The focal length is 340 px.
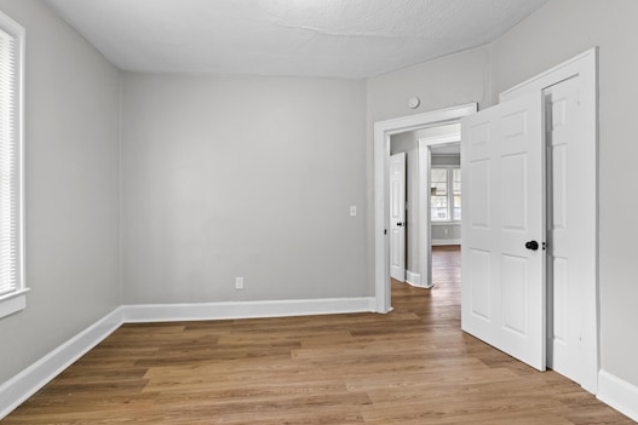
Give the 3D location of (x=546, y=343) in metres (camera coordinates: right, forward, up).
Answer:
(1.68, 2.53, -0.97)

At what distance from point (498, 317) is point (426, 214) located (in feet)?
7.96

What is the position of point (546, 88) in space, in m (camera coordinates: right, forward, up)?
(1.68, 2.55, 0.91)

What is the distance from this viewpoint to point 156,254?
355 centimetres

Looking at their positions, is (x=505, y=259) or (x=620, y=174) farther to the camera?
(x=505, y=259)

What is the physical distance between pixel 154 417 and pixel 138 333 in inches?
61.0

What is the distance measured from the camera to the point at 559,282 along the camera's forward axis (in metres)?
2.46

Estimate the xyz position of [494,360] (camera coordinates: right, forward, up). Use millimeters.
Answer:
(1352, 2632, -1144)

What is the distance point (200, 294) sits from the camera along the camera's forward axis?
3.61m

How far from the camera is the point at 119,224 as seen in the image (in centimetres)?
346

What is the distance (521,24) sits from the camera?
275cm

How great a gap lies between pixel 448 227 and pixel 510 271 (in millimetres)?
7577

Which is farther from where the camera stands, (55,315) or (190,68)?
(190,68)

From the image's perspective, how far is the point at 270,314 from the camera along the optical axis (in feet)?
12.1

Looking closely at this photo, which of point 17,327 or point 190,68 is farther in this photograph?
point 190,68

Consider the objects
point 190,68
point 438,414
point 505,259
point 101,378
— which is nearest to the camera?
point 438,414

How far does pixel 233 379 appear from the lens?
7.57 ft

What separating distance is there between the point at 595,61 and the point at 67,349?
413 cm

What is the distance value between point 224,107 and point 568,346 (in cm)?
369

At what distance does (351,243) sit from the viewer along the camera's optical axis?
12.7 ft

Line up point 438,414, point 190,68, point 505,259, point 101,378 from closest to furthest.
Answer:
1. point 438,414
2. point 101,378
3. point 505,259
4. point 190,68

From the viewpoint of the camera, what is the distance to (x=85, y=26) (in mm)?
2607

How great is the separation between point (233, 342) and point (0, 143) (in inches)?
86.5
